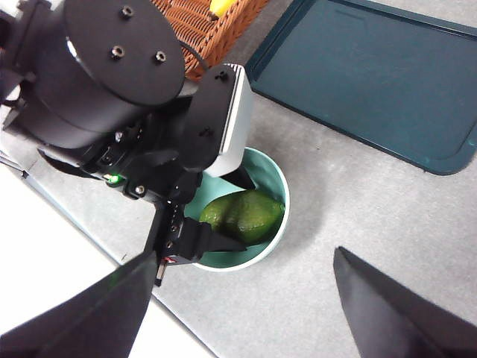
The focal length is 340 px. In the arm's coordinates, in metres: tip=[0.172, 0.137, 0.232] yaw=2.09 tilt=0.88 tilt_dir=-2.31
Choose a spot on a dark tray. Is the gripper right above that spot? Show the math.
Dark tray: at (383, 74)
Going straight down, the gripper lands at: (323, 308)
Offset right in the image: about 0.087 m
Offset up in the image: about 0.236 m
Image right, in the arm's axes = (cos(yaw), sin(yaw)) = (cos(2.09), sin(2.09)) = (-0.496, 0.868)
Image up, in the arm's axes = (-sin(yaw), cos(yaw)) = (-0.868, -0.496)
Move = offset right * image right + offset up * image up = 0.087 * (-0.496, 0.868) + 0.236 * (-0.868, -0.496) = (-0.248, -0.042) m
Target = tip + move = (0.172, 0.137) + (-0.248, -0.042) = (-0.076, 0.095) m
Distance to move = sqrt((-0.248)^2 + (-0.042)^2) = 0.252 m
Lined up (within 0.02 m)? 0.252 >= 0.02, so no
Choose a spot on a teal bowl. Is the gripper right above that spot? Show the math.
Teal bowl: at (267, 177)
Going straight down, the gripper lands at: (323, 308)
Offset right in the image: about -0.039 m
Offset up in the image: about 0.119 m
Image right, in the arm's axes = (cos(yaw), sin(yaw)) = (cos(2.09), sin(2.09)) = (-0.496, 0.868)
Image up, in the arm's axes = (-sin(yaw), cos(yaw)) = (-0.868, -0.496)
Move = offset right * image right + offset up * image up = -0.039 * (-0.496, 0.868) + 0.119 * (-0.868, -0.496) = (-0.084, -0.093) m
Target = tip + move = (0.172, 0.137) + (-0.084, -0.093) = (0.088, 0.044) m
Distance to move = sqrt((-0.084)^2 + (-0.093)^2) = 0.125 m
Lined up (within 0.02 m)? 0.125 >= 0.02, so no
